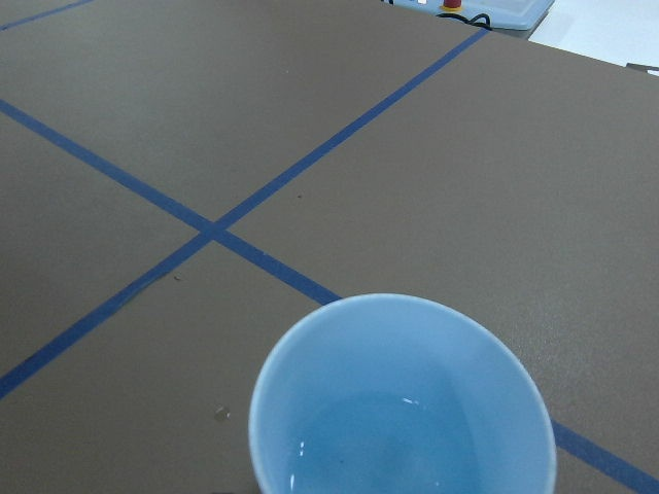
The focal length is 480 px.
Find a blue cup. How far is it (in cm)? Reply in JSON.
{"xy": [387, 393], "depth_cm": 17.6}
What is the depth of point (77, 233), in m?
0.281
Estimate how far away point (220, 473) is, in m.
0.187
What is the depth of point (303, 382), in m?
0.156
